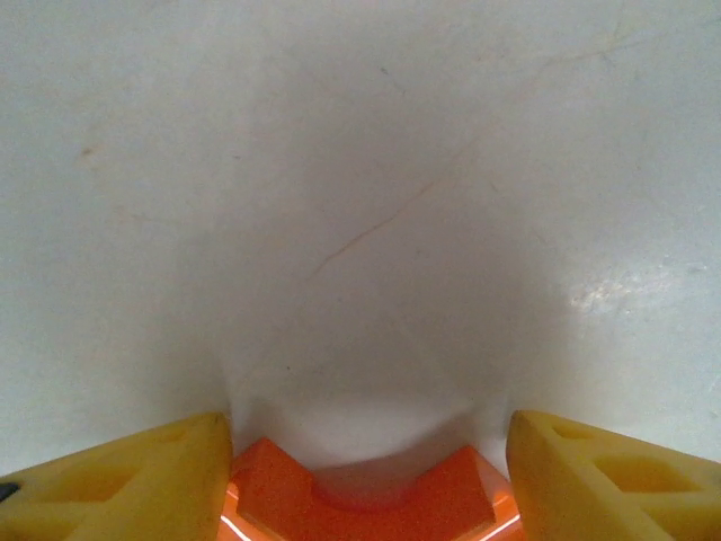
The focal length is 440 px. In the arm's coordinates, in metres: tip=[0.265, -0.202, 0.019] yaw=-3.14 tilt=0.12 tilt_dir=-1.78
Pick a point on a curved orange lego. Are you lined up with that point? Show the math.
Curved orange lego: at (462, 500)
Where the gripper would land: (368, 427)
Offset right in the image: about 0.018 m
Offset up in the image: about -0.008 m
Image right, in the arm's axes = (cos(yaw), sin(yaw)) = (cos(-3.14), sin(-3.14)) = (-1.000, -0.002)
Image up, in the arm's axes = (-sin(yaw), cos(yaw)) = (0.002, -1.000)
Move = offset right * image right + offset up * image up = 0.018 * (-1.000, -0.002) + (-0.008) * (0.002, -1.000) = (-0.018, 0.008) m
Target = tip + move = (0.265, -0.202) + (-0.018, 0.008) = (0.247, -0.194) m
Distance to move = sqrt((-0.018)^2 + 0.008^2) = 0.01970 m
Lined up (within 0.02 m)? 0.01970 < 0.02, so yes
